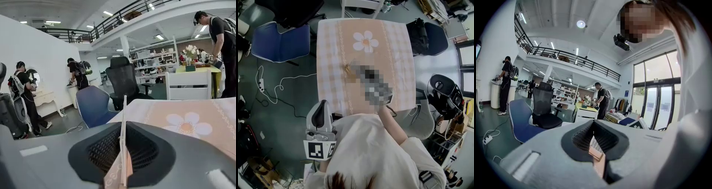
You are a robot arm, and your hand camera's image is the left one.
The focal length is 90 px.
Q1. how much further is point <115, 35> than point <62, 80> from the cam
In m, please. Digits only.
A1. 0.97

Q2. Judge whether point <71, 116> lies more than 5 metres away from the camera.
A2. no

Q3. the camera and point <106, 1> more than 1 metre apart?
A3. yes

